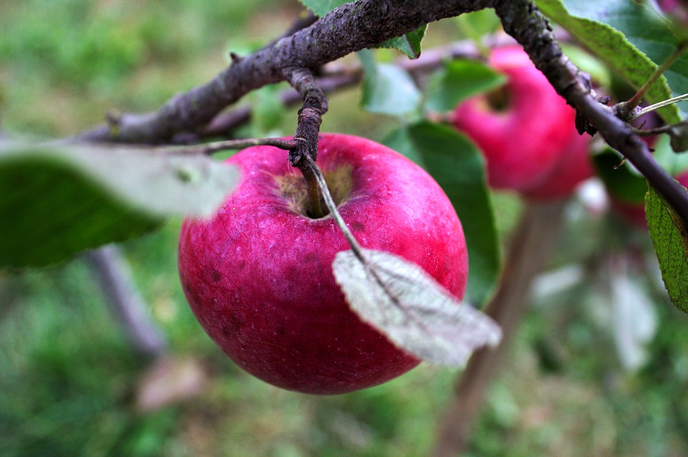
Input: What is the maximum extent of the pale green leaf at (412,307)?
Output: 4.0 cm
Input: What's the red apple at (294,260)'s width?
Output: 7.2 cm
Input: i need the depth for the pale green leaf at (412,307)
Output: 17.4 cm
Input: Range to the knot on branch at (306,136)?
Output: 19.5 cm
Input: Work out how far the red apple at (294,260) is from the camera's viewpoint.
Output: 19.9 cm
